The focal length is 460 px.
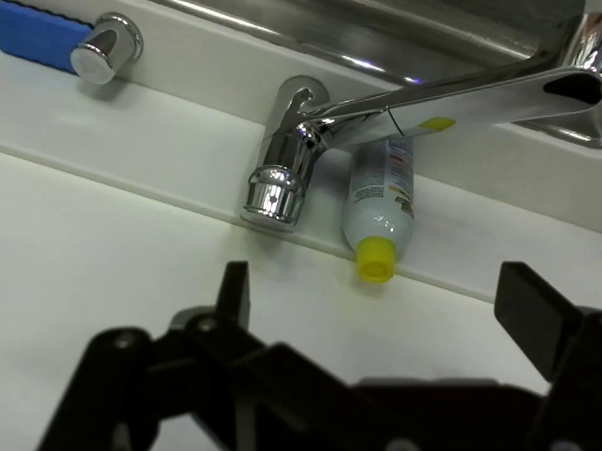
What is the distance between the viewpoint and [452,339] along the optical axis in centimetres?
42.3

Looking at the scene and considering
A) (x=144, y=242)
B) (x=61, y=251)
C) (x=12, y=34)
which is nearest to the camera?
(x=61, y=251)

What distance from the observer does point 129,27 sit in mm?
479

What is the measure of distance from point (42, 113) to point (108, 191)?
0.122m

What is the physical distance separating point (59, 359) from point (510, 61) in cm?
56.1

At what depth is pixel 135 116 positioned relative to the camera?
49.6 cm

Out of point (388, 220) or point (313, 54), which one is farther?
point (313, 54)

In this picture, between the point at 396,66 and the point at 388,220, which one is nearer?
the point at 388,220

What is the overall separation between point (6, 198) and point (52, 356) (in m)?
0.159

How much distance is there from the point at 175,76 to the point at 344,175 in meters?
0.223

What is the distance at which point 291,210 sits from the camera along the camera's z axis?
388 mm

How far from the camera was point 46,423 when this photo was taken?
28.9 cm

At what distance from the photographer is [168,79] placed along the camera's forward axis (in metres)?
0.522

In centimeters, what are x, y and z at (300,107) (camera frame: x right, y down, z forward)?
(-0.1, -11.7, 45.6)

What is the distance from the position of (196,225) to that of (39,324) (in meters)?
0.153

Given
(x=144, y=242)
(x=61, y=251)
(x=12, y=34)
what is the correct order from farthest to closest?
(x=12, y=34) → (x=144, y=242) → (x=61, y=251)

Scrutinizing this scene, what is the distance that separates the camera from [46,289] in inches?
13.66

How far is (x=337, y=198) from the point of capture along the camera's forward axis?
0.493 meters

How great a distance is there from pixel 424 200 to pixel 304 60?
207mm

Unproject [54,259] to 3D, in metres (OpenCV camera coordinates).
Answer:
(-0.199, 0.028, 0.365)

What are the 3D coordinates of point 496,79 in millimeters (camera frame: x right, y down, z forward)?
(128, -96, 309)

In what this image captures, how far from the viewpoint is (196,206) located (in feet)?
1.435

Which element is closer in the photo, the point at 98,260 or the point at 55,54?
the point at 98,260
